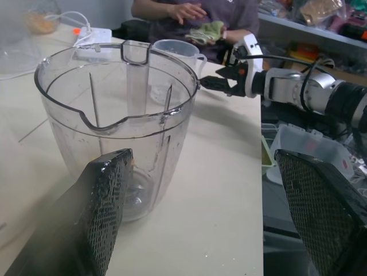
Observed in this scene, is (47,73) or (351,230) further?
(47,73)

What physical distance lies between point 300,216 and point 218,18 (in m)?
1.052

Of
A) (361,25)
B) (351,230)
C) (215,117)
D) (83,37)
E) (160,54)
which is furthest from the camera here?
(361,25)

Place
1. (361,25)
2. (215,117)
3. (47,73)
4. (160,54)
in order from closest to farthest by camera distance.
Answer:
(47,73), (160,54), (215,117), (361,25)

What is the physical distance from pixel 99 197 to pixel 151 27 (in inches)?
43.76

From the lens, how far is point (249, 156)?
1.327ft

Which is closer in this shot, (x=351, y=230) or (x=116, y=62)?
(x=351, y=230)

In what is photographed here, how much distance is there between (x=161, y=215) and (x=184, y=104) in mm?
182

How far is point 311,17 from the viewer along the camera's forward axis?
1.275 m

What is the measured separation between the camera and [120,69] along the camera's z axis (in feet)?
0.761

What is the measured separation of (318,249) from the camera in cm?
6.9

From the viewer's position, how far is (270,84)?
0.420 metres

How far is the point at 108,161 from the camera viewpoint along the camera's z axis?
2.90 inches

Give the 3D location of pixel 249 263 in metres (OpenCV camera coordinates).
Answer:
(0.078, 0.147, 0.262)

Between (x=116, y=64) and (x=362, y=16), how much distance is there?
1.624 metres

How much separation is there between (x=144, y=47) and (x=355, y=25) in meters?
1.547

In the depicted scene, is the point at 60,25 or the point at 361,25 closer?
the point at 60,25

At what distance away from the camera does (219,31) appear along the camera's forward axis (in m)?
0.935

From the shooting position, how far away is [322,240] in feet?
0.219

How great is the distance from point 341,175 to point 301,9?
1550 millimetres

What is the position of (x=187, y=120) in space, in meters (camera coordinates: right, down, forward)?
(0.003, -0.015, 0.188)

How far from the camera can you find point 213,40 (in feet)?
3.070

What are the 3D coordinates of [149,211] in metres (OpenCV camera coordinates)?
(-0.042, 0.091, 0.278)
